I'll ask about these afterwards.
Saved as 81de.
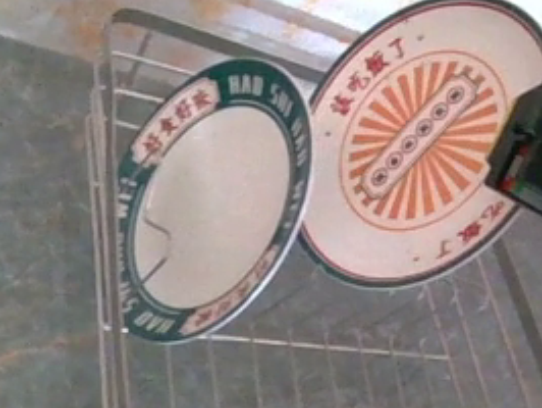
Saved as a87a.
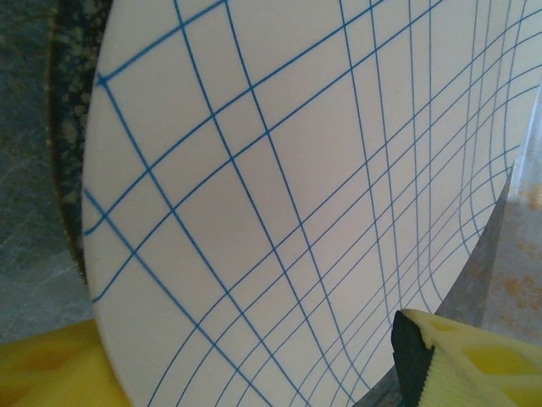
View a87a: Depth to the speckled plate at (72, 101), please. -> 77 millimetres.
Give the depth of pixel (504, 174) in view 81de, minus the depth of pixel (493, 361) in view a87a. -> 259 millimetres.
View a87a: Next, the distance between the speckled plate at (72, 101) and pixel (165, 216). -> 34 millimetres.
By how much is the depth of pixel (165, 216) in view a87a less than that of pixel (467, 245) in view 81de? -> 319 millimetres.
